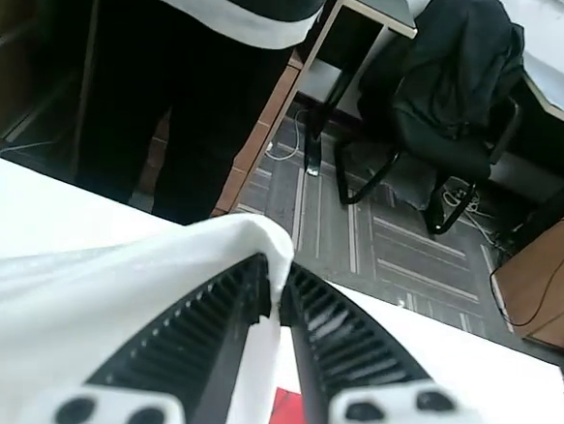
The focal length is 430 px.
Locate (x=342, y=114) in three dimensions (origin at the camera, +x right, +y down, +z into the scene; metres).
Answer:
(0.280, -0.448, 1.993)

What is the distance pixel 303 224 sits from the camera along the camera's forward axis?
156.2 centimetres

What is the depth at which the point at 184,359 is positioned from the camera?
0.092 metres

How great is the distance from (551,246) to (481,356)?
1471mm

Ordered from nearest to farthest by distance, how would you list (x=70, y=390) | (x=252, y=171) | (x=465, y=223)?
1. (x=70, y=390)
2. (x=252, y=171)
3. (x=465, y=223)

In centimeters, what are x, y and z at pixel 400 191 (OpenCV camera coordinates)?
(52.4, -9.2, 190.4)

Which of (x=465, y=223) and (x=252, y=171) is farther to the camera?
(x=465, y=223)

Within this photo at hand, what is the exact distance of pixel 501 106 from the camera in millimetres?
1784

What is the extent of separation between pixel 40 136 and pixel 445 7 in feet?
5.021

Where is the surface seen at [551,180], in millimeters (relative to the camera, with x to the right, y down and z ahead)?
(1299, -151, 2069)

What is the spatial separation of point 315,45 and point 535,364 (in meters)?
0.796

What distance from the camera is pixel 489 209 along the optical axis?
2.168m

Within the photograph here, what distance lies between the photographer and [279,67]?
768mm

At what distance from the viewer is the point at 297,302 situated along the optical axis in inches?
4.47

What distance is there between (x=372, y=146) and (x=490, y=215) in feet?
2.411

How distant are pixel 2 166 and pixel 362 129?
5.656 ft

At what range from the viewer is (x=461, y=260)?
5.907 feet

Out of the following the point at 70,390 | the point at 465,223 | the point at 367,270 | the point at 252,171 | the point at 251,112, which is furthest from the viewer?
the point at 465,223

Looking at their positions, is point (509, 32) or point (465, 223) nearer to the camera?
point (509, 32)

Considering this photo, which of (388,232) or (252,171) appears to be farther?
(388,232)

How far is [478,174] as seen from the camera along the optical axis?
1699 millimetres

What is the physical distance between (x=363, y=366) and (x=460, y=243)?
6.382 feet

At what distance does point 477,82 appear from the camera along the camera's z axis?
67.21 inches
